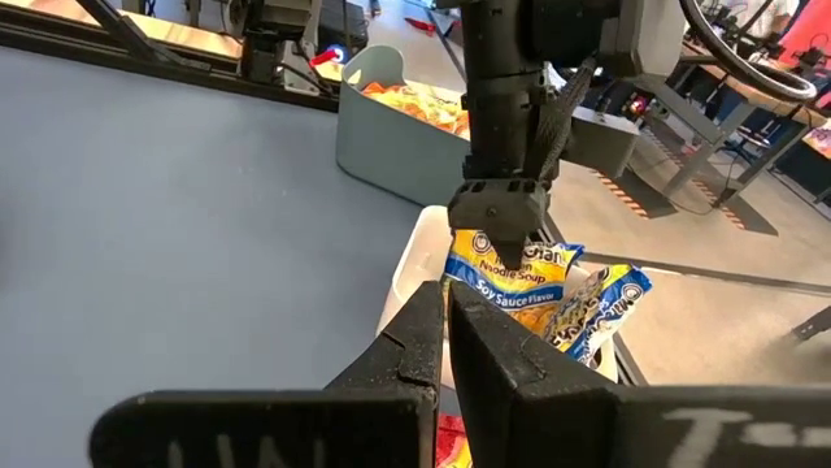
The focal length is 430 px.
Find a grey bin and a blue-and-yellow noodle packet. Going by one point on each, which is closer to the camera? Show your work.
Grey bin: pixel (399, 154), depth ≈ 48.7 cm
Blue-and-yellow noodle packet: pixel (523, 291), depth ≈ 39.2 cm
Comparison: 39.2 < 48.7
Closer to the camera: blue-and-yellow noodle packet
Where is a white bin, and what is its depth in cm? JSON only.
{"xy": [420, 268], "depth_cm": 38.8}
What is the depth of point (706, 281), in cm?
231.1
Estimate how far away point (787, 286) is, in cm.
258.5
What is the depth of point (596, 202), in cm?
253.9
